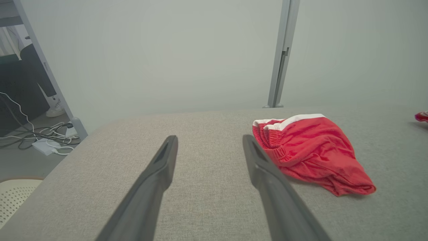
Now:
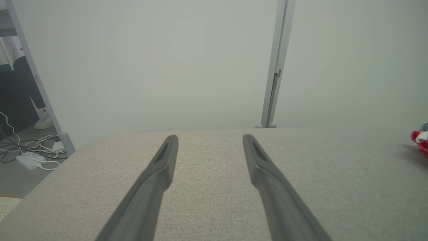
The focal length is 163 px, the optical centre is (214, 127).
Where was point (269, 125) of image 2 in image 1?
[276, 105]
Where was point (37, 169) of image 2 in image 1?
[53, 154]
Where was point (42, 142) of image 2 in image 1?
[55, 129]
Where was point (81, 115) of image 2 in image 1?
[91, 100]
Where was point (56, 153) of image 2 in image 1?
[69, 139]
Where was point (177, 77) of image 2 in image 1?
[182, 58]
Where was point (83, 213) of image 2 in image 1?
[104, 186]
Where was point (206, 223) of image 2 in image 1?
[217, 192]
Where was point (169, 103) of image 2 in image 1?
[175, 85]
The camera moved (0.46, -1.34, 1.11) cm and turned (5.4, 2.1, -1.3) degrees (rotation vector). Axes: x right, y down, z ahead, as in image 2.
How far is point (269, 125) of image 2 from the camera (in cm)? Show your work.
In image 1: (276, 105)
Lens distortion: small
Corrected for the turn = (276, 105) rotated by (-5.4, -2.1, 1.3) degrees = (269, 122)
Parallax in y = 122 - 125 = -3 px, too small to triangulate
Estimated depth ≈ 83.2 cm
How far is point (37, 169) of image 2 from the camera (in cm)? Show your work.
In image 1: (53, 154)
Lens distortion: too large to triangulate
Estimated depth ≈ 90.5 cm
